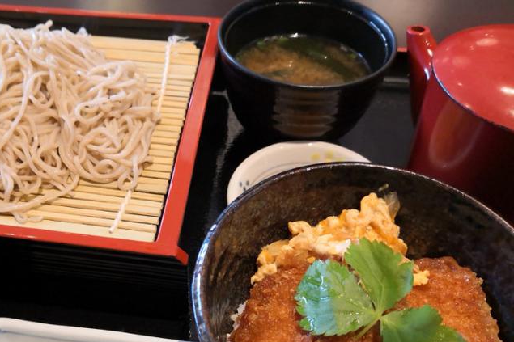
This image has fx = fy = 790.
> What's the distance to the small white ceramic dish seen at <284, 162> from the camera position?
45.6 cm
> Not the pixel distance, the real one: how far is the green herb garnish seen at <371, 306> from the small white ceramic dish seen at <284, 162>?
14.6 cm
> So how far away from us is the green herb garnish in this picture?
33.1 cm
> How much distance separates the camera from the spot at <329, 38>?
52.6 cm
